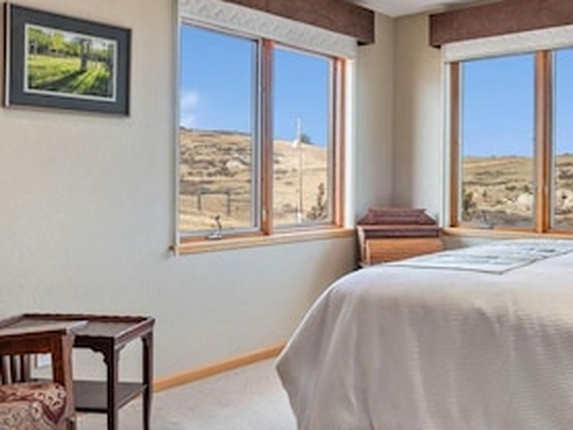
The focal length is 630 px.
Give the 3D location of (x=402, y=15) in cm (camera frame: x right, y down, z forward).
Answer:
(93, -158, 493)

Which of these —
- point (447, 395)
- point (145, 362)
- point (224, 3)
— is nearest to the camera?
point (447, 395)

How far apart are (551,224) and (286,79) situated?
210 cm

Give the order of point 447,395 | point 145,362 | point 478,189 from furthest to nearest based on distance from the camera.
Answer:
point 478,189 > point 145,362 > point 447,395

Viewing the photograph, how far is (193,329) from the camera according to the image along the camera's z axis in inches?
148

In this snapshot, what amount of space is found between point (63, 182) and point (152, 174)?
0.48 metres

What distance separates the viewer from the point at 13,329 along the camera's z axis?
275cm

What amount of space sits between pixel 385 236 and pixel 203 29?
72.5 inches

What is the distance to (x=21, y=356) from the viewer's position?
237 cm

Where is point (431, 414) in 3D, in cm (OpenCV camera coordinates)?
(48, 65, 199)

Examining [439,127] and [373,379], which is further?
[439,127]

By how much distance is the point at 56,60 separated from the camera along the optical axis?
10.5ft

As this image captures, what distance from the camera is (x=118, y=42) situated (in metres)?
3.41

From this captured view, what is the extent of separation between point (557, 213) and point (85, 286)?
301cm

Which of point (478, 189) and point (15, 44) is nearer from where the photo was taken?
point (15, 44)

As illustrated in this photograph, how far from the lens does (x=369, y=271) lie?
2.38m

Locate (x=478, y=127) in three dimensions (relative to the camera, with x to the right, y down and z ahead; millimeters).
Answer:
(1467, -667, 4617)

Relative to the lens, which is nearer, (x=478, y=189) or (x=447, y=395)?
(x=447, y=395)

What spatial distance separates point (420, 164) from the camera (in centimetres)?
489

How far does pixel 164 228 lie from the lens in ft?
11.9

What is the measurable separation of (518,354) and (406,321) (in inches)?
16.3

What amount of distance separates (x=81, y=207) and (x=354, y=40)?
91.8 inches

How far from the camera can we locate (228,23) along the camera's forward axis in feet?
12.6
